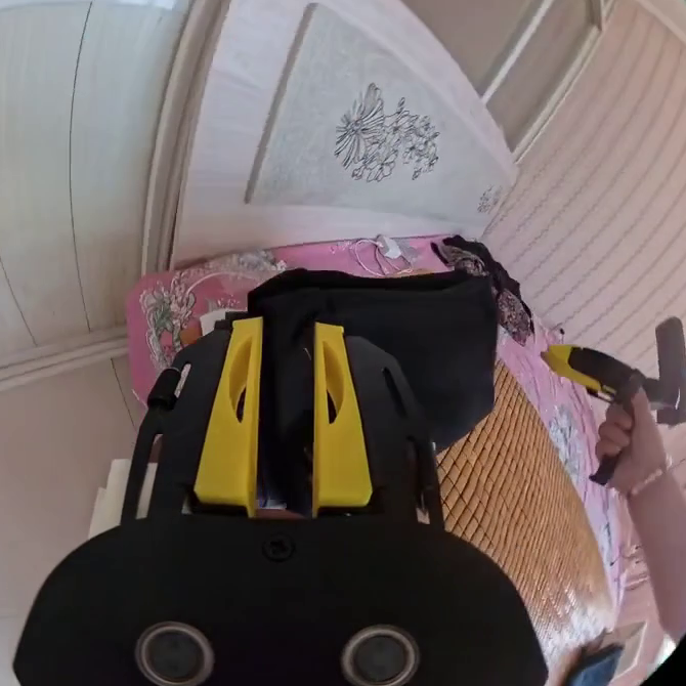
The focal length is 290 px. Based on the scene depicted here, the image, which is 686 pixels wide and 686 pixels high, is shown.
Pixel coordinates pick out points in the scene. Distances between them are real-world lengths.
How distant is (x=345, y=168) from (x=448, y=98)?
1.323 feet

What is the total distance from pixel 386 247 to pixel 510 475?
75.2cm

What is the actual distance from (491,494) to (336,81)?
34.22 inches

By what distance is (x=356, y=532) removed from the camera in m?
0.052

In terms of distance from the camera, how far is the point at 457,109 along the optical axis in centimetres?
65.5

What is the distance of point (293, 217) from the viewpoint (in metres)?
0.621

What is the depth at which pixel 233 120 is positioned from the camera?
0.353 metres

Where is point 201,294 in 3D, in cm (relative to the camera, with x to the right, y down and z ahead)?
(-23.5, -8.0, 43.7)

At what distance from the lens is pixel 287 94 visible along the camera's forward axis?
36.5 centimetres

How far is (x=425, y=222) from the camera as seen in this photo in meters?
1.084

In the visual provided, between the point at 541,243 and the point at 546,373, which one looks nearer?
the point at 546,373

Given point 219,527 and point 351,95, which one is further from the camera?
point 351,95

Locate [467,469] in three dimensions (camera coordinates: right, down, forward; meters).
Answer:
(0.263, 0.260, 0.550)

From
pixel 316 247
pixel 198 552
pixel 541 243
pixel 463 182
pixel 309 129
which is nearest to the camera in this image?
pixel 198 552

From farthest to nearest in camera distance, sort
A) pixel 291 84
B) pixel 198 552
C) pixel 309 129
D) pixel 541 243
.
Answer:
pixel 541 243, pixel 309 129, pixel 291 84, pixel 198 552

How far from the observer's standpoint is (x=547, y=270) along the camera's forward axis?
5.519ft

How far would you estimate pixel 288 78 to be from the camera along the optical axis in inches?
13.42

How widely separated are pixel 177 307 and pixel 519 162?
2.081 meters

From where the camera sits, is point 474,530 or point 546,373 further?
point 546,373

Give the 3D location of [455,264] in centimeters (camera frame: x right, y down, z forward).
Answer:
(49.2, -32.6, 118.6)

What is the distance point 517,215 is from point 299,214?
1730 mm

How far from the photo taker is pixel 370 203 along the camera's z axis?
0.752 m

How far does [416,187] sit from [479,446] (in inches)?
30.04
